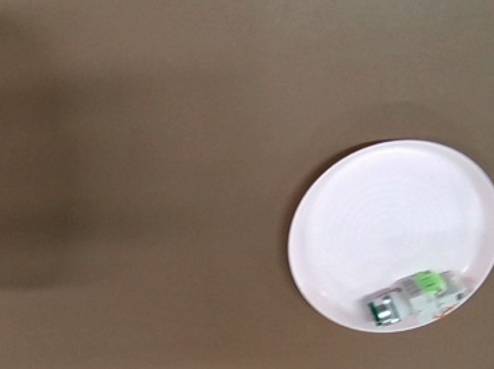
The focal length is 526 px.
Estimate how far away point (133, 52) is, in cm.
42.9
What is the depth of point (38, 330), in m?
0.537
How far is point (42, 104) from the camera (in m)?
0.449
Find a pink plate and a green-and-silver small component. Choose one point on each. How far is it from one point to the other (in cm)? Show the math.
Pink plate: at (397, 221), depth ~ 46.8 cm
Green-and-silver small component: at (415, 295), depth ~ 46.4 cm
Difference in the image plane ~ 6.8 cm
Depth difference = 46.8 - 46.4 = 0.4 cm
Total distance = sqrt(difference in the image plane**2 + depth difference**2) = sqrt(6.8**2 + 0.4**2) = 6.8 cm
